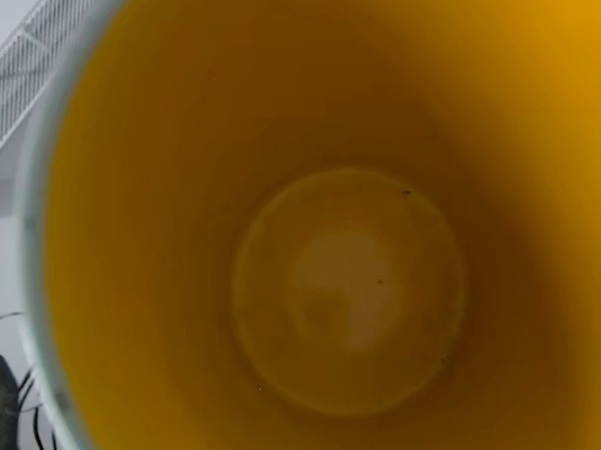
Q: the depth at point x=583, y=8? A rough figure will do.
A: Around 6 centimeters.
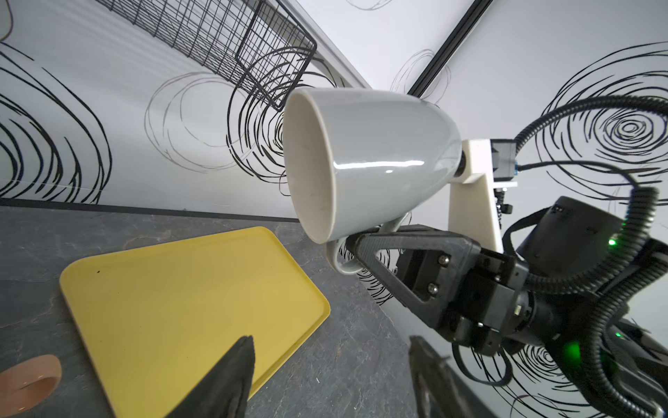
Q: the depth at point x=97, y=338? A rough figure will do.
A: Around 27 centimeters.
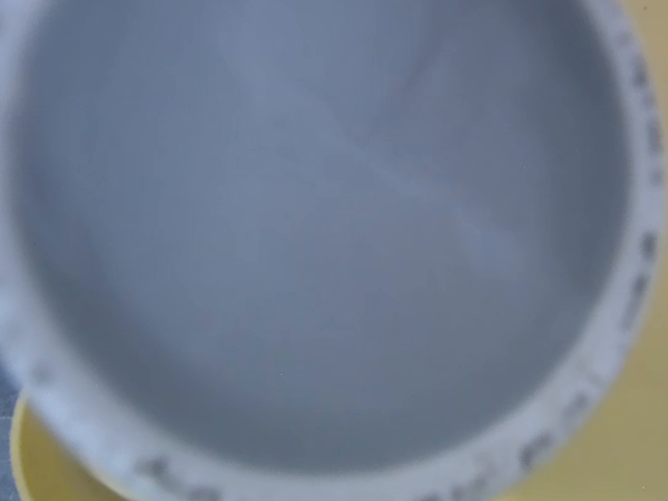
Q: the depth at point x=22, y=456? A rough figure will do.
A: Around 14 centimeters.
